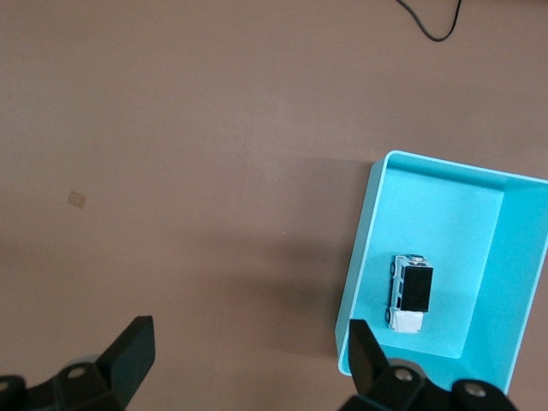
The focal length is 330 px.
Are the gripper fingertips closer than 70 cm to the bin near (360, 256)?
Yes

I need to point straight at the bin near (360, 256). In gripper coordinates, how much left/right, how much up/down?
Right by 13.4 cm; down by 4.6 cm

